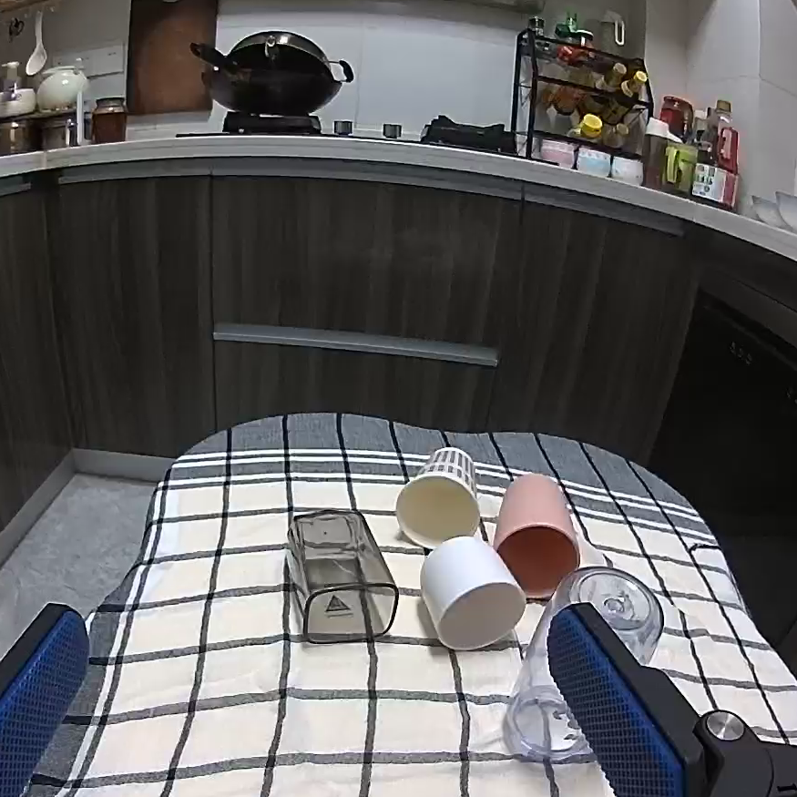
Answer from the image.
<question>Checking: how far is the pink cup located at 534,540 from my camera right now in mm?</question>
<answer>About 431 millimetres.</answer>
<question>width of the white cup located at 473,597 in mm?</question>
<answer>About 62 millimetres.</answer>
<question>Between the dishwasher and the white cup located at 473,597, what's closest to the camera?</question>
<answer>The white cup.</answer>
